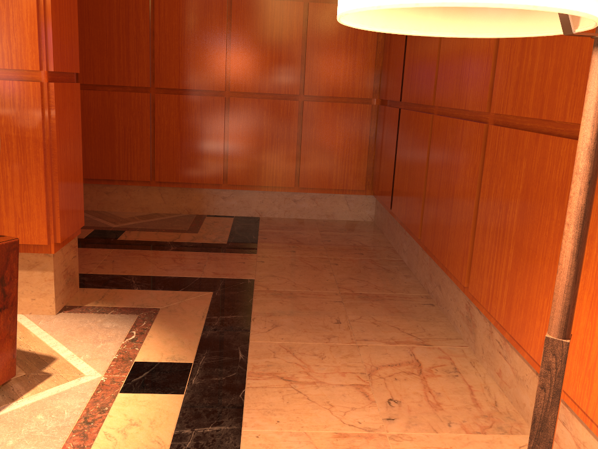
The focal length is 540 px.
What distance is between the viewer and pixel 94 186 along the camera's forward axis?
15.5 ft

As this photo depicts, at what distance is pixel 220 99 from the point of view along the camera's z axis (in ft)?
14.9

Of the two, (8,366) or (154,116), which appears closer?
(8,366)

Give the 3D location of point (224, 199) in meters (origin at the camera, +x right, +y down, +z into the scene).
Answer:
(-0.67, -0.22, 4.80)

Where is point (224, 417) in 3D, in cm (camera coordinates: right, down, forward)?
(-26, 68, 194)

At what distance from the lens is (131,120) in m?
4.54

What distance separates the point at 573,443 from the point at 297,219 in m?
3.30

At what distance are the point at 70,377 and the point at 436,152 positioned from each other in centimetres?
212

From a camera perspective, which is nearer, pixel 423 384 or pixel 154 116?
pixel 423 384

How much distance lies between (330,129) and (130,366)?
116 inches

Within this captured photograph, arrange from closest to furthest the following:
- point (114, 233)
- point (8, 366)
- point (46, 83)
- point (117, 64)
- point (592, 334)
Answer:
point (592, 334)
point (8, 366)
point (46, 83)
point (114, 233)
point (117, 64)

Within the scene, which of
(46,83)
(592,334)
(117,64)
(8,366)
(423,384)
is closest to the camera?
(592,334)

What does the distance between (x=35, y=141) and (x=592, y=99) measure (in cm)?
235

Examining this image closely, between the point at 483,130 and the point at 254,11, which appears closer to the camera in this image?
the point at 483,130

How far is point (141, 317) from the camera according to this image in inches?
106

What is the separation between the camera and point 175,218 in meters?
4.64

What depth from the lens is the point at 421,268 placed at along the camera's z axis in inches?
134

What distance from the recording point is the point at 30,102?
2.38 m

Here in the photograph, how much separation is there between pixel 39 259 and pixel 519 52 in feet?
7.58

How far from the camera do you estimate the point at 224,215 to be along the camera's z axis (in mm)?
4841

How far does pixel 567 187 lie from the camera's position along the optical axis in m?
1.68

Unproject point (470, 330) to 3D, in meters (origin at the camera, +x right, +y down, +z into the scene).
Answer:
(0.81, 0.50, 2.58)

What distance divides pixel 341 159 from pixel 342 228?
0.61m
